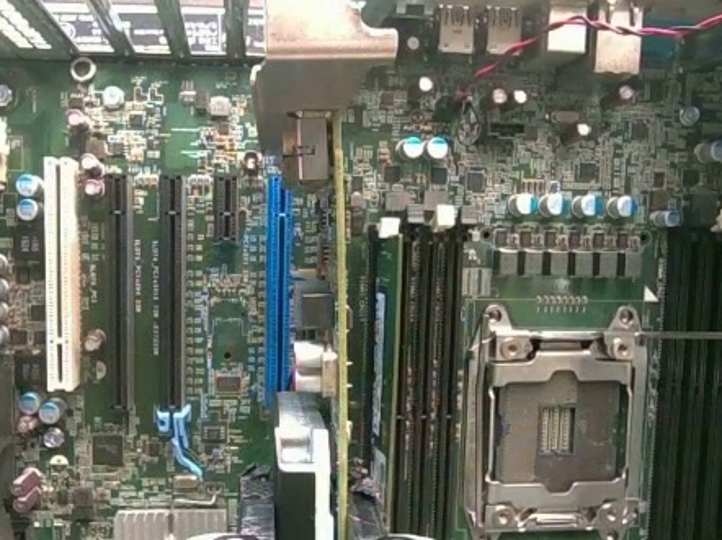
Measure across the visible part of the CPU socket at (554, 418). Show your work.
Real size ≈ 8.3 cm
Endpoints: (553, 530), (556, 331)
Size in pixels = √((556 − 553)² + (530 − 331)²) = 199 px
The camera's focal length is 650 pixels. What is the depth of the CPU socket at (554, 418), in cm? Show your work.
Distance from the camera = focal length × real size / size in pixels = 650 × 8.3 / 199 = 27.1 cm
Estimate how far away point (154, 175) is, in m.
0.248
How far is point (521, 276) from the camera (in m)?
0.258
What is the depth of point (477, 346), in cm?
25.7
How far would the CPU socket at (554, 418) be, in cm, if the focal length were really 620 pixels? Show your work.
Distance from the camera = focal length × real size / size in pixels = 620 × 8.3 / 199 = 25.9 cm
